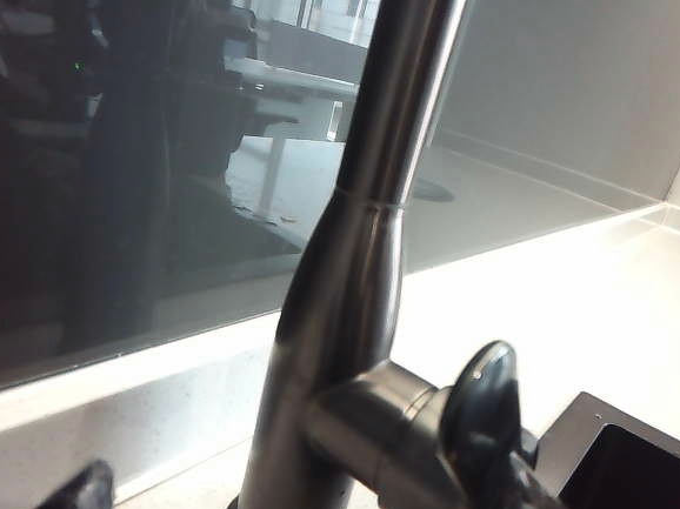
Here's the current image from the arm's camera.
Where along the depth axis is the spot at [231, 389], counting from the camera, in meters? 0.240 m.
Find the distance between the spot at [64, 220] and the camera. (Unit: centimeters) 18.0 cm.
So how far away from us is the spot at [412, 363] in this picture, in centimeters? 37.2 cm.
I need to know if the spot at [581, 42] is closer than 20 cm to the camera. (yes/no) No.
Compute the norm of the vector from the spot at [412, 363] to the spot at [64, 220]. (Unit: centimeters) 25.4 cm.
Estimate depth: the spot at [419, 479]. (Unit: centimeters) 14.9 cm.
